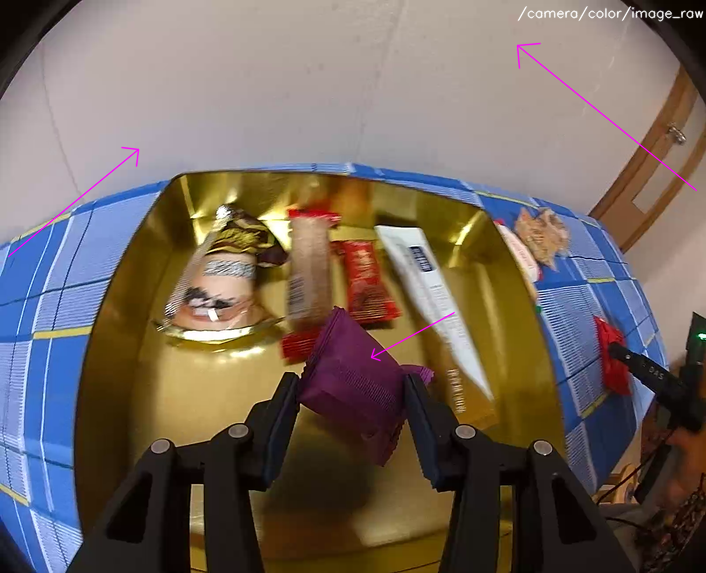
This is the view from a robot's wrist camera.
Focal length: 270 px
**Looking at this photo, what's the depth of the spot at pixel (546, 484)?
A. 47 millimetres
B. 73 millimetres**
A.

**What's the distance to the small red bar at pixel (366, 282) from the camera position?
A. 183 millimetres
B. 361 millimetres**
A.

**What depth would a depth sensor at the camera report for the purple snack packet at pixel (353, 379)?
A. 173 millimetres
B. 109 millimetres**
B.

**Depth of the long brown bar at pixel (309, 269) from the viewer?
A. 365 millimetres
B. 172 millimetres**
B.

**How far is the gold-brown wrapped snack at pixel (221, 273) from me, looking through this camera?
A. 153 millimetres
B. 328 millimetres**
A.

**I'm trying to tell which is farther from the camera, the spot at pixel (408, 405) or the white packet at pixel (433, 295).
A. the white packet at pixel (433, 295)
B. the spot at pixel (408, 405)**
A.

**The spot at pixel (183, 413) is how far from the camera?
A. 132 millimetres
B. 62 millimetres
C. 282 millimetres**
A.

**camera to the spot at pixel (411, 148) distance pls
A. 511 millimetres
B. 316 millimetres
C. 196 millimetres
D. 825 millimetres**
B.

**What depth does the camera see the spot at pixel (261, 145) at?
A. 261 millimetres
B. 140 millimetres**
A.

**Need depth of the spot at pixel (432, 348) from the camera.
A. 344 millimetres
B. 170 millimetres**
B.

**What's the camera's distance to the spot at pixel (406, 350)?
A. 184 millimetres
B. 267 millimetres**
A.

